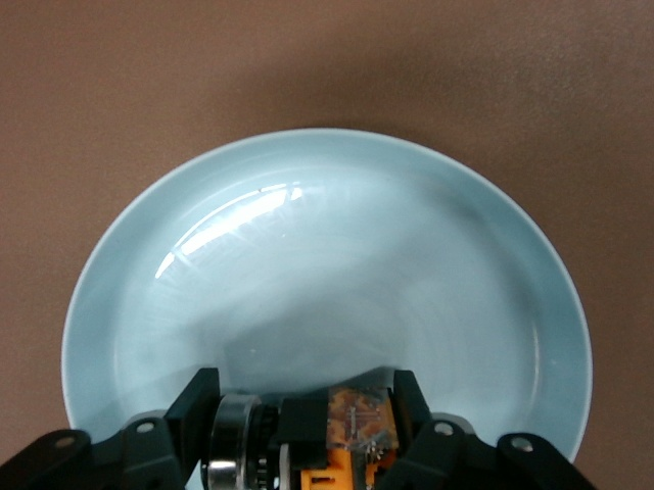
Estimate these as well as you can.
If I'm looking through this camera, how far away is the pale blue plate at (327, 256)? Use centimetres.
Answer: 13.9 centimetres
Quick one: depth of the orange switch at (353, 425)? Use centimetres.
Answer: 12.8 centimetres
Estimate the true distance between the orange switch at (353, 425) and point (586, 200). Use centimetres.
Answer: 11.3 centimetres
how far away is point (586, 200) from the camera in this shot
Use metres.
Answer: 0.140 metres
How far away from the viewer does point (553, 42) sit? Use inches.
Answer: 5.1 inches
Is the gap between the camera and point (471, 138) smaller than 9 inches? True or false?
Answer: true
